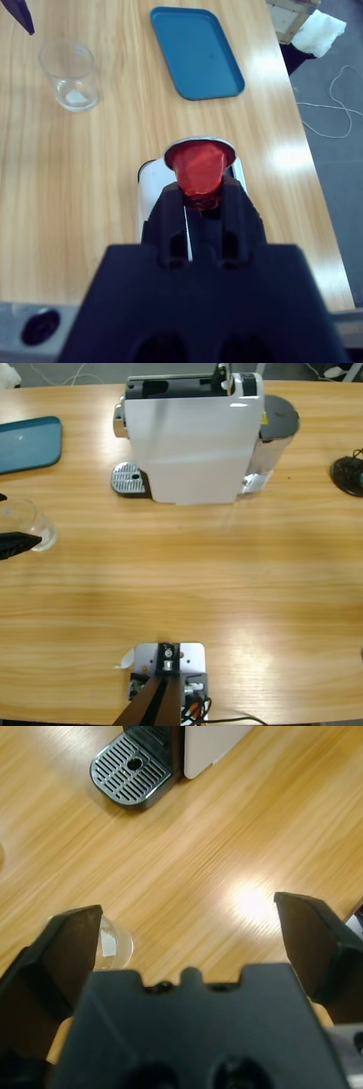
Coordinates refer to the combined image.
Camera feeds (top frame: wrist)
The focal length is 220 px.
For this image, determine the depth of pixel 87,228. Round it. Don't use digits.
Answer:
Thirty-five centimetres
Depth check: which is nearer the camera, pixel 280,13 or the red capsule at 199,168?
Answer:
The red capsule at 199,168
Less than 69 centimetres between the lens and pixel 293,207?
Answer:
Yes
